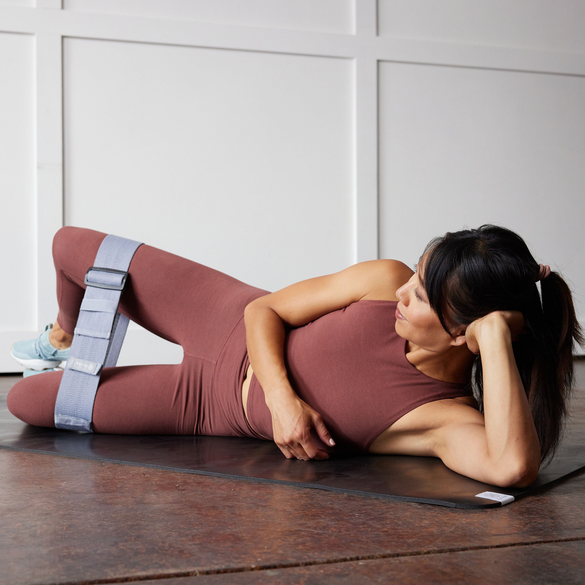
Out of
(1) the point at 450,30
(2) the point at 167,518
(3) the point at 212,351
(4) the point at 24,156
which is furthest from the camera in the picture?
(1) the point at 450,30

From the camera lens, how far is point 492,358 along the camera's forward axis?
1.12m

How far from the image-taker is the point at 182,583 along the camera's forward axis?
30.0 inches

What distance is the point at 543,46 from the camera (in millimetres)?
4336

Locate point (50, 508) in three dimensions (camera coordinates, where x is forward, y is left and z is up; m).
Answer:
(1.05, 0.41, -0.36)

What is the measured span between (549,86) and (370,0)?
4.61 ft

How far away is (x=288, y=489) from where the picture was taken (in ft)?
3.83

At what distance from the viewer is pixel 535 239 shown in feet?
14.3

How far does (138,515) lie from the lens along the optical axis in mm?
1015

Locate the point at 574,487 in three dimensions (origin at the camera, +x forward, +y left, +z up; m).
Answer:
(1.21, -0.55, -0.38)

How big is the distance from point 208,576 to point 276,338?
697 millimetres

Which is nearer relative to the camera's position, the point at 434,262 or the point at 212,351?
the point at 434,262

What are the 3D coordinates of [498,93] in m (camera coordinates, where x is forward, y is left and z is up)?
(4.24, -1.40, 1.35)

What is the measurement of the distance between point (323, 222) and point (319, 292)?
2.56 m

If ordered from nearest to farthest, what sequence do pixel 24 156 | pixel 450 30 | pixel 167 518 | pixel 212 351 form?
pixel 167 518 < pixel 212 351 < pixel 24 156 < pixel 450 30

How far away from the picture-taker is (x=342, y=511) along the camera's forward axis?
40.9 inches

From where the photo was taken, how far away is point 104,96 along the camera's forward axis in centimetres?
363

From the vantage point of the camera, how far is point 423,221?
4.12m

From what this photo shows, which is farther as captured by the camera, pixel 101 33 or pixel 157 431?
pixel 101 33

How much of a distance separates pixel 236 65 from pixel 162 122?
576 millimetres

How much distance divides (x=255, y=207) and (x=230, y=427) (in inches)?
94.6

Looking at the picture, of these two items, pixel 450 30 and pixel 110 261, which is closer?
pixel 110 261

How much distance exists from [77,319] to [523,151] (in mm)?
3434
